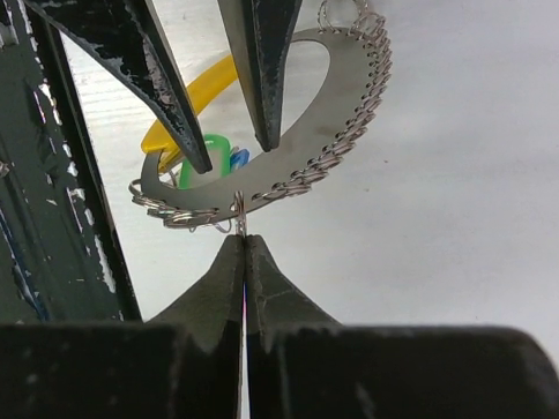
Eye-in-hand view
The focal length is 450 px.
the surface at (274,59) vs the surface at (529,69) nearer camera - the surface at (274,59)
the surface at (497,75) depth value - 9 in
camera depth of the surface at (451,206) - 11 in
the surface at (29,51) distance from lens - 9 in
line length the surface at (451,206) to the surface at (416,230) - 1 in
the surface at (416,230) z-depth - 11 in
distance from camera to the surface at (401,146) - 10 in
